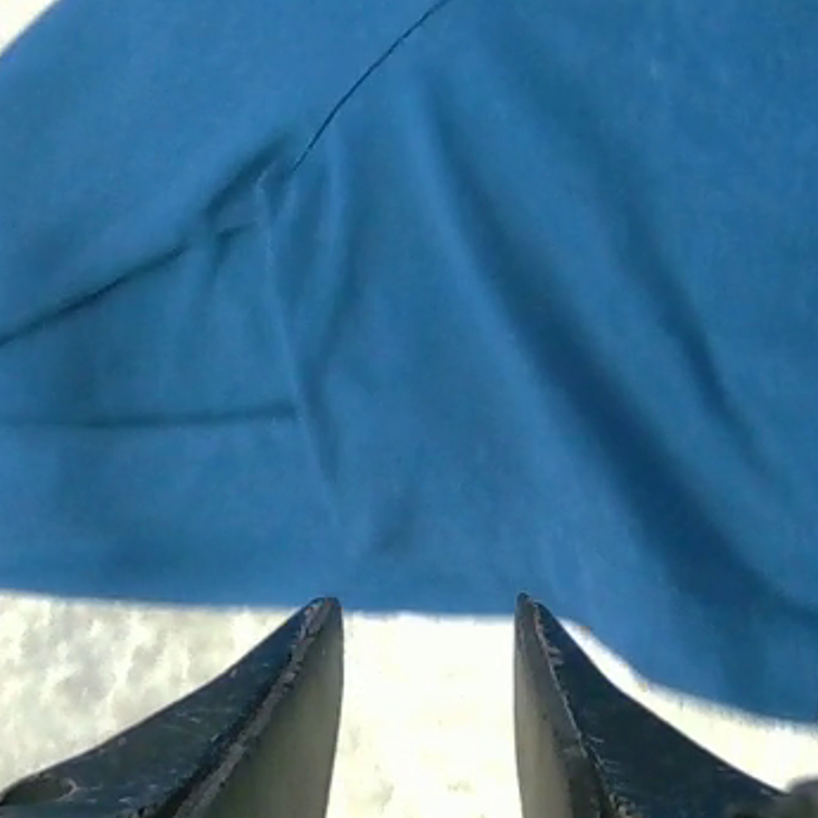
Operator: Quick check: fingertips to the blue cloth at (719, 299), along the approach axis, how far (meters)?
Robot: 0.093 m
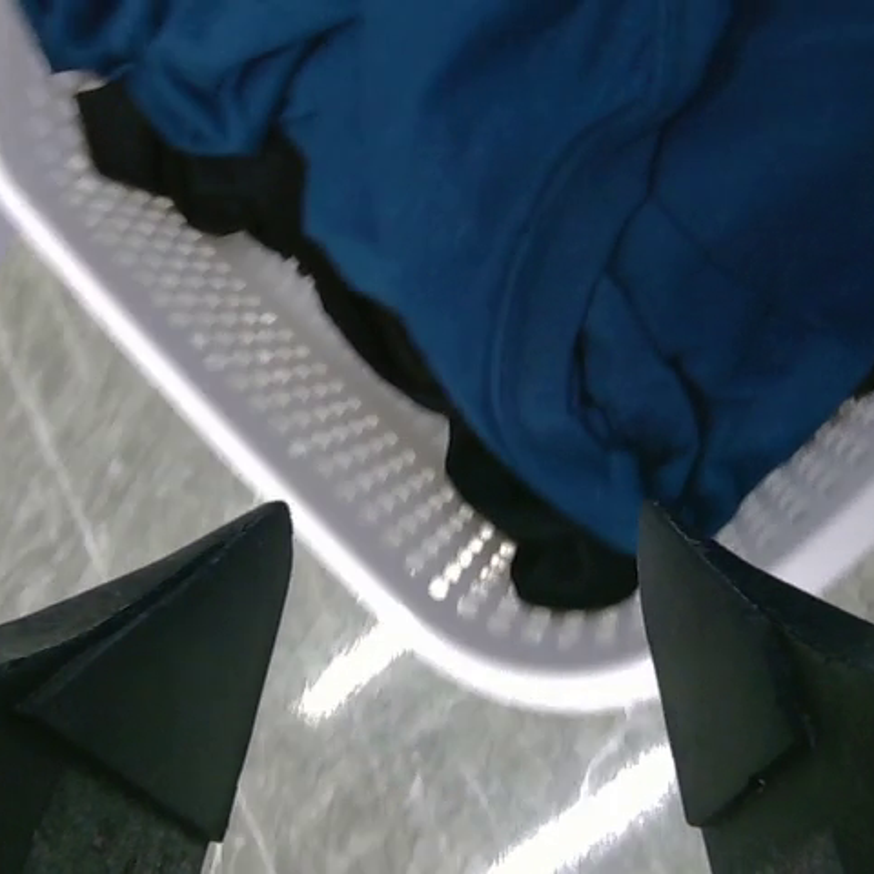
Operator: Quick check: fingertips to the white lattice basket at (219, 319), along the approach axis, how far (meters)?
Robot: 0.130 m
